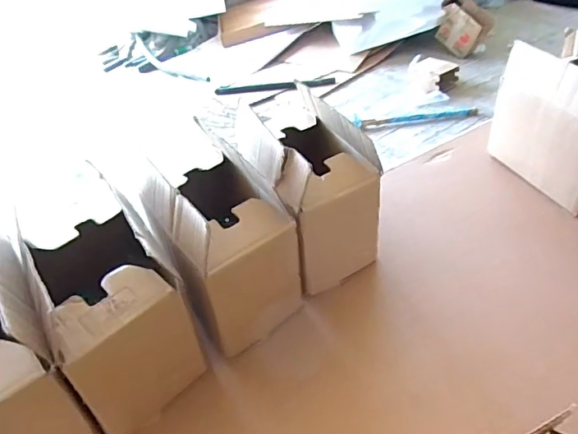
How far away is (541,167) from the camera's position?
800 mm

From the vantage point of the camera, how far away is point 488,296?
66.1cm

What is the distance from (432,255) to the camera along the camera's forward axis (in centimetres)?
72.9

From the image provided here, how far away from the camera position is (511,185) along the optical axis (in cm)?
82.4

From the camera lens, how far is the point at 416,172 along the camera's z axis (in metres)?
0.89

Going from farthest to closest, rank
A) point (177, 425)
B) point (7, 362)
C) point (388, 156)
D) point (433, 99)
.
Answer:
point (433, 99), point (388, 156), point (177, 425), point (7, 362)

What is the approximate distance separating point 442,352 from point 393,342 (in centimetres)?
6.7

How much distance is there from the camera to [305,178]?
57.5 centimetres

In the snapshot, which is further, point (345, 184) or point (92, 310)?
point (345, 184)

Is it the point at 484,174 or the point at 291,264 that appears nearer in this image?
the point at 291,264

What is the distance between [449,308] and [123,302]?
0.43 m

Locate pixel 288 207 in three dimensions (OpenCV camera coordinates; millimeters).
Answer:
(0, -12, 599)

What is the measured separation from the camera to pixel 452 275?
0.69 meters

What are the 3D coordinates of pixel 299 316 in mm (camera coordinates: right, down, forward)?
(15, 139, 665)

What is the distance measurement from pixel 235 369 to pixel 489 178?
1.819 feet

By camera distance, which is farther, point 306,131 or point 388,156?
point 388,156

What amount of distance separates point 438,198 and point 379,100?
6.701 feet

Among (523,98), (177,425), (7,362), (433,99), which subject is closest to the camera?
(7,362)

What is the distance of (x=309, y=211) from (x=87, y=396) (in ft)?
1.02

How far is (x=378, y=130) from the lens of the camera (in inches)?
98.67

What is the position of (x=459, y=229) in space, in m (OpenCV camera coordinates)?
(0.275, 0.021, 0.754)

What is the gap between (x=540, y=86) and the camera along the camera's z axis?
29.49 inches

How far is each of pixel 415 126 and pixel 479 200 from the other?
1.79 m
